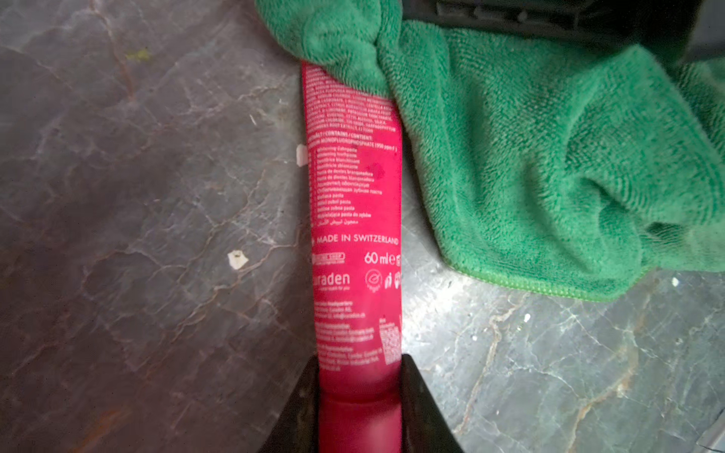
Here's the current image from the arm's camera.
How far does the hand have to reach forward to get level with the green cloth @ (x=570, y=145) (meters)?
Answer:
~0.038 meters
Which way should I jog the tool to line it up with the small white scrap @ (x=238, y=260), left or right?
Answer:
left
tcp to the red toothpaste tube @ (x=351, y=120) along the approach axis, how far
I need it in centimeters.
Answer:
~3.7 centimeters
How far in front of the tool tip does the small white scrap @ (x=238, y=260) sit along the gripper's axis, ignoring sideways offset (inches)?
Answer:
~0.9 inches
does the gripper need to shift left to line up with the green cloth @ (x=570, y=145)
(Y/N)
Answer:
N
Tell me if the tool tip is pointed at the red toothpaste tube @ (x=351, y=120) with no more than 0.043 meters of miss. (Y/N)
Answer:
N
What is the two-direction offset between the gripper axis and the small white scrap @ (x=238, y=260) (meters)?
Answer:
0.049 meters to the left and 0.030 meters up
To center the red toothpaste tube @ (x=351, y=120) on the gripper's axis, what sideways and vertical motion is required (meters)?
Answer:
0.003 meters to the left and 0.078 meters up
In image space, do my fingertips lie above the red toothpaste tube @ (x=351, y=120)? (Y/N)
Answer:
N
